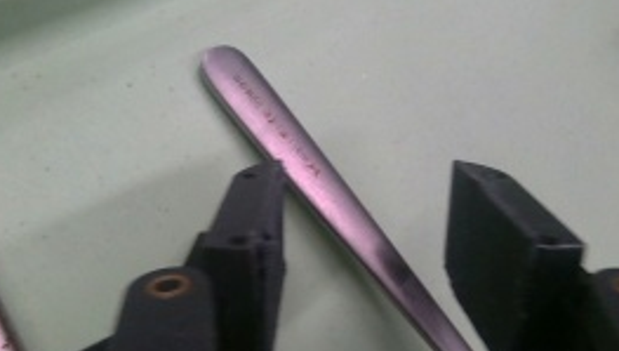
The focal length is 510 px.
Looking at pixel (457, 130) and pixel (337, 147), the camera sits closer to pixel (337, 147).
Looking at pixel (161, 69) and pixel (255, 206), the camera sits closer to pixel (255, 206).
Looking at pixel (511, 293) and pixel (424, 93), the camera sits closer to pixel (511, 293).
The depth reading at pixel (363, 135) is 13.4 cm.
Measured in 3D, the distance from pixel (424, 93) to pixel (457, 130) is 1.5 cm.
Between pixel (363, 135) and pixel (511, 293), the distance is 6.5 cm.
